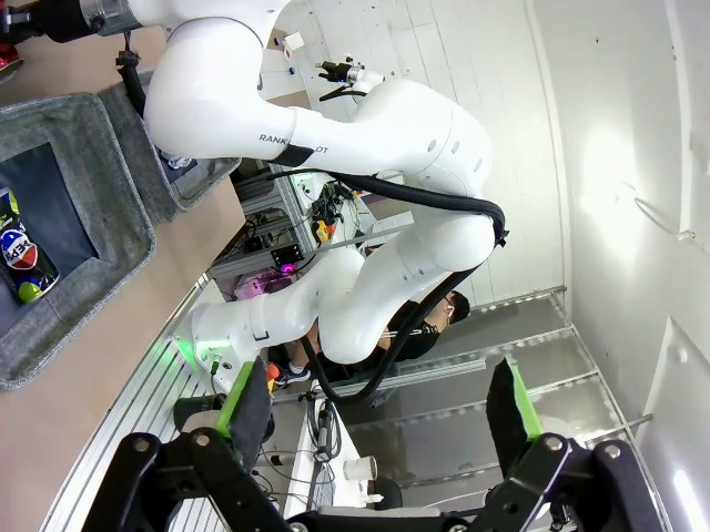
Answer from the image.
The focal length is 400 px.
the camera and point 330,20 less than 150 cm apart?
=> No
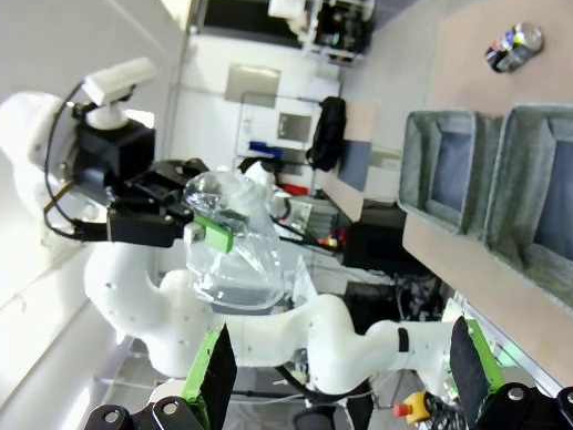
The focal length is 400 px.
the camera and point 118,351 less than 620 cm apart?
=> Yes
